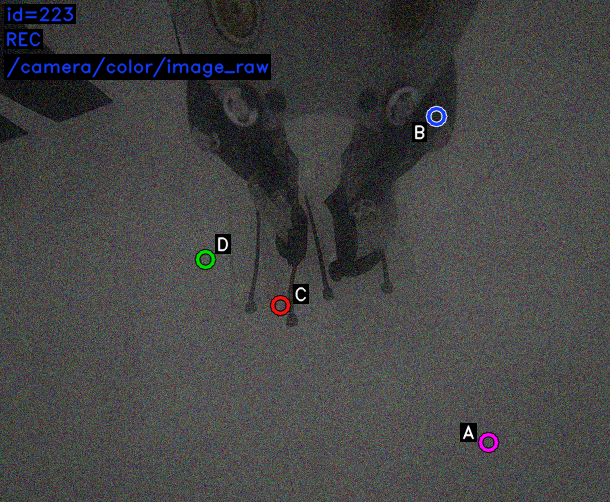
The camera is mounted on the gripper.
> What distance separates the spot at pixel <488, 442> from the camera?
It's 108 mm away.
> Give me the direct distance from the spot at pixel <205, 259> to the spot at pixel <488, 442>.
I get 205 mm.
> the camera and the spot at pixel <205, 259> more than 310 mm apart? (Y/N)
N
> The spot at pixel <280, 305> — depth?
That's 146 mm.
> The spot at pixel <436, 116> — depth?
63 mm.
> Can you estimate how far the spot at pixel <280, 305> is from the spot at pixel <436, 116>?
Roughly 128 mm in a straight line.
